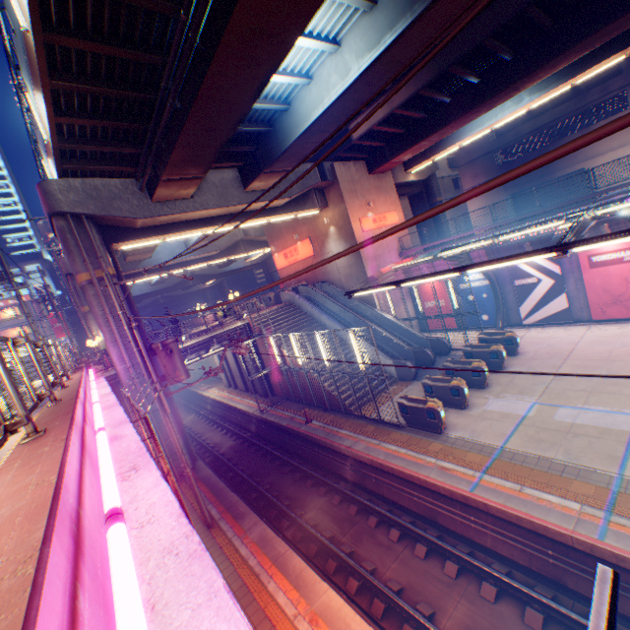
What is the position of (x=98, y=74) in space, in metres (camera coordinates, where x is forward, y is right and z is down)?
(9.76, -6.69, -7.46)

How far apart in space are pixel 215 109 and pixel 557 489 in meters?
15.4

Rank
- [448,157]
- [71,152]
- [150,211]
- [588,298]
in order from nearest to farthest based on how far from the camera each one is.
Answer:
[71,152]
[150,211]
[588,298]
[448,157]

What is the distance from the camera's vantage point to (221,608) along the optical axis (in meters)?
1.60

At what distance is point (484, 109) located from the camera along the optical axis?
62.5 feet

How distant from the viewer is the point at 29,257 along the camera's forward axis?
7081 cm

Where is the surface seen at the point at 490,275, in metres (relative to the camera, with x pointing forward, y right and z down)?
(20.03, 11.17, -2.54)

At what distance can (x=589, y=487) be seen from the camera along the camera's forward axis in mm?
8492

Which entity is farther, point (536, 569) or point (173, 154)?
point (173, 154)

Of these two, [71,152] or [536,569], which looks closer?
[536,569]

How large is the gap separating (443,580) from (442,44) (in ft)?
37.6

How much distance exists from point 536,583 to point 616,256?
53.8ft

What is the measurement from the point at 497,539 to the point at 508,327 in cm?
1603

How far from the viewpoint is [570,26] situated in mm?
14539

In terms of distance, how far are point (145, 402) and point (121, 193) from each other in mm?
10289

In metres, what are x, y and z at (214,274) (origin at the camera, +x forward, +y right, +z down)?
(54.31, -17.40, -7.04)

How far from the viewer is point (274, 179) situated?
19.0m

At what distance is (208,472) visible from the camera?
1599cm

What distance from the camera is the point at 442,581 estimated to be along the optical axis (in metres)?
8.60

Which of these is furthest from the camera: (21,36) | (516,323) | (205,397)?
(205,397)

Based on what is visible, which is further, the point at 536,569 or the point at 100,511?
the point at 536,569

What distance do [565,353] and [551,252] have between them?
11.9 metres

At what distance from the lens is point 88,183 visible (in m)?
14.6
